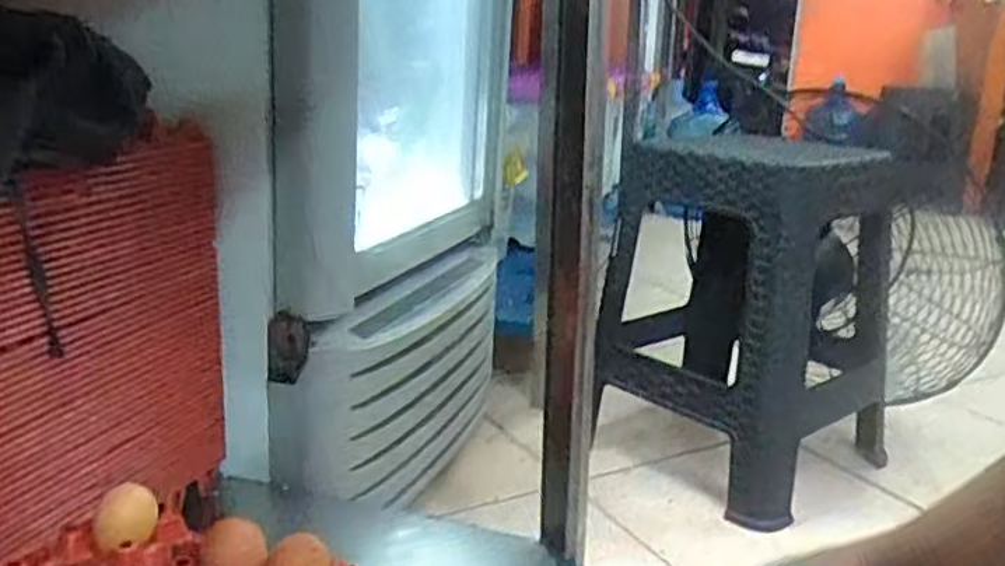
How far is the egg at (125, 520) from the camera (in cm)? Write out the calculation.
Edge pixels: (126, 482), (126, 546)
True span ~ 4.5 cm
Span in pixels = 546 - 482 = 64 px
Focal length ~ 860 px
Distance = focal length * true span / span in pixels = 860 * 4.5 / 64 = 60.5 cm
